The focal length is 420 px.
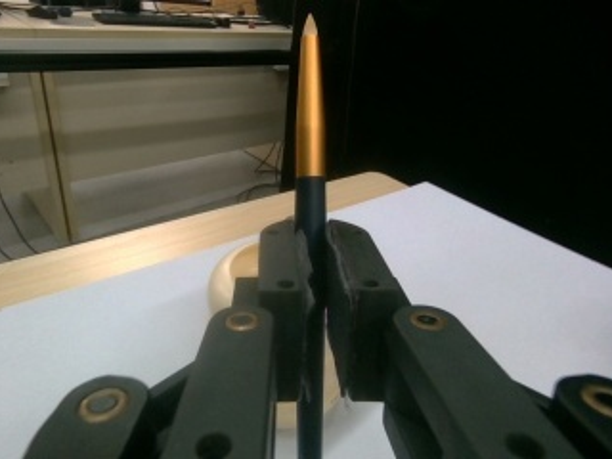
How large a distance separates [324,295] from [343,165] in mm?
1560

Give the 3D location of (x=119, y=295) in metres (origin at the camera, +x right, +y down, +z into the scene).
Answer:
(-0.166, 0.059, 0.356)

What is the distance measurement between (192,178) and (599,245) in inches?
61.14

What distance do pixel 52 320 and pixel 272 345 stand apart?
1.076ft

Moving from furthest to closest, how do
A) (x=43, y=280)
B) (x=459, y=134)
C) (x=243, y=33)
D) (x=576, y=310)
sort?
(x=243, y=33)
(x=459, y=134)
(x=576, y=310)
(x=43, y=280)

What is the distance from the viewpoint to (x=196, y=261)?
1.374 ft

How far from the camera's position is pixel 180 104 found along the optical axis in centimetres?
154.3

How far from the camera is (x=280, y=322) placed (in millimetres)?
78

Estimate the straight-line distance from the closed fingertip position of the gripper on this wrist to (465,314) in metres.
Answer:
0.35

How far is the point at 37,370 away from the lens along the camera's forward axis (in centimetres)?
27.9

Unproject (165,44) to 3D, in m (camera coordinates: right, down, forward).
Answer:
(-0.478, -0.627, 1.369)

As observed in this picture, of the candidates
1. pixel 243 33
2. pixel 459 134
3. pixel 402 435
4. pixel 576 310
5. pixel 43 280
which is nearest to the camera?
pixel 402 435

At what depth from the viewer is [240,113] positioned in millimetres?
1774

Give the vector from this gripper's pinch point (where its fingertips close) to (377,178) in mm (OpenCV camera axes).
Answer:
(123, -96, 620)

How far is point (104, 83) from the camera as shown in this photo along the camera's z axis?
1.31 metres

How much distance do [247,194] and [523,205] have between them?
1346 mm

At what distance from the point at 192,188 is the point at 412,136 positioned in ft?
3.50

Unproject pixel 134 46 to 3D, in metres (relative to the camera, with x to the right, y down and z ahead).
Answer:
(-0.558, -0.596, 1.306)

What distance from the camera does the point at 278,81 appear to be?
72.44 inches

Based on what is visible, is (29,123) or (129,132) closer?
(29,123)

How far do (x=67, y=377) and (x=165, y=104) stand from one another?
138.9cm

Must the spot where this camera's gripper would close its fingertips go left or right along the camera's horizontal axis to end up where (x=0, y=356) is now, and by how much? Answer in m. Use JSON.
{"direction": "left", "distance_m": 0.223}

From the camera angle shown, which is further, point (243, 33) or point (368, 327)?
point (243, 33)

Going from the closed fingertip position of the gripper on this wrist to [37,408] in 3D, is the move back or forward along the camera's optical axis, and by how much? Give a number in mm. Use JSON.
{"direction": "forward", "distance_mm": 143}

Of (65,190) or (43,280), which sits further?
(65,190)

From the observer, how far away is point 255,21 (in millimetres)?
1852

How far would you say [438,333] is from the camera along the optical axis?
0.07 metres
